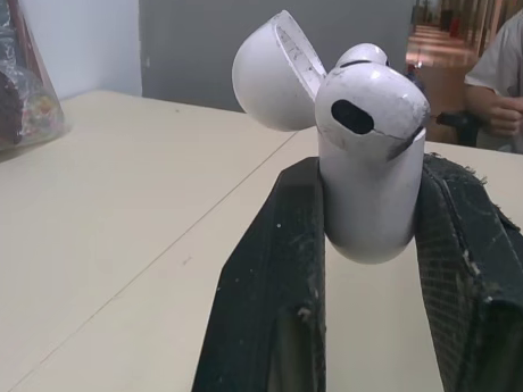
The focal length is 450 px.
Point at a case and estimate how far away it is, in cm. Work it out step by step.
Pixel: (367, 189)
Edge pixels: (275, 14), (412, 221)
Size in pixels = √((412 − 275)² + (221 − 14)²) = 248 px
Physical size ≈ 4.7 cm
Distance from the camera = focal length × physical size / size in pixels = 450 × 4.7 / 248 = 8.5 cm
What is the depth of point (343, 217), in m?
0.082
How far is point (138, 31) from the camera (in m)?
0.923
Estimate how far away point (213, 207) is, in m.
0.416
